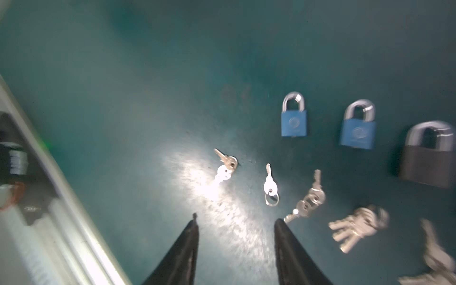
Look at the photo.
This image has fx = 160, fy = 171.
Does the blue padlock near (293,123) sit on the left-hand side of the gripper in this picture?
No
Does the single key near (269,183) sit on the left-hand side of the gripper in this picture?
No
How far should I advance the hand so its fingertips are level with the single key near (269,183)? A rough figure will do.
Still 7 centimeters.
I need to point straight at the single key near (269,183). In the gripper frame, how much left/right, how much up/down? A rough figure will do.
The gripper should go 4 centimeters right and 3 centimeters down.
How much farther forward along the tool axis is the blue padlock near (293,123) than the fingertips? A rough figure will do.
That'd be 9 centimeters.
